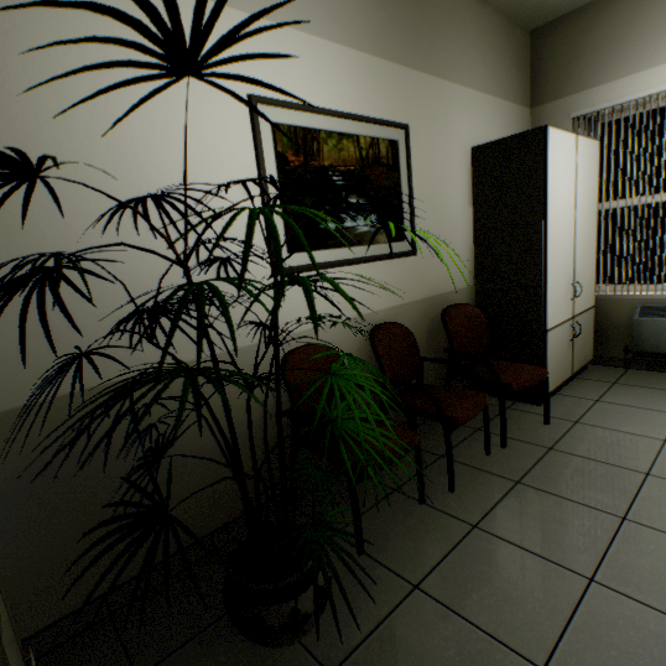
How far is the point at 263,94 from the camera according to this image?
2.03 meters

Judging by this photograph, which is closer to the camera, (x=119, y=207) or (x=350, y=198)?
(x=119, y=207)

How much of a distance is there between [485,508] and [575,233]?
2.50 m

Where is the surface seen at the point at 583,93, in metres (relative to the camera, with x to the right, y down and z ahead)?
(2.30, -2.21, 3.82)

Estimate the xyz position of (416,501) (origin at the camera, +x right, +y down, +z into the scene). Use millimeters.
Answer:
(466, 959, 2247)

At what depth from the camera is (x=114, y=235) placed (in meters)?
1.60

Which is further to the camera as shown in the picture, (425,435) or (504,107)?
(504,107)

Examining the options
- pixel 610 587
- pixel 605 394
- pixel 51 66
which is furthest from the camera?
pixel 605 394

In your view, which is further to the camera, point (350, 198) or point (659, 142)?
point (659, 142)

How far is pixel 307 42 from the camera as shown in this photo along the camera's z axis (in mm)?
2204

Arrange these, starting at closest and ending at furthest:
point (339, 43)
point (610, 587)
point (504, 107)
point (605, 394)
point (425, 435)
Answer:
point (610, 587), point (339, 43), point (425, 435), point (605, 394), point (504, 107)

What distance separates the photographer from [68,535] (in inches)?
61.0

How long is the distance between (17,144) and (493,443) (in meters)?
3.02

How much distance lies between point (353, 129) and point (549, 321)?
2082mm

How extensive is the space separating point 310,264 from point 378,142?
1.00 metres

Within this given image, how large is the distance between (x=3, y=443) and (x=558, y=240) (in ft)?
12.0

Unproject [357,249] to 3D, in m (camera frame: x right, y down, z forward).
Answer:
(0.15, -0.53, 2.57)

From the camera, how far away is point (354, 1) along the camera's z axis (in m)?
2.42

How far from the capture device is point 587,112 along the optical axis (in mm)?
3731

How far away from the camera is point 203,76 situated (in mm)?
855

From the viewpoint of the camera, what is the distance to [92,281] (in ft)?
5.10

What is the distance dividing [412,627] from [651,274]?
3.90 m

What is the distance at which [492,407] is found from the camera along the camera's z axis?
340 cm
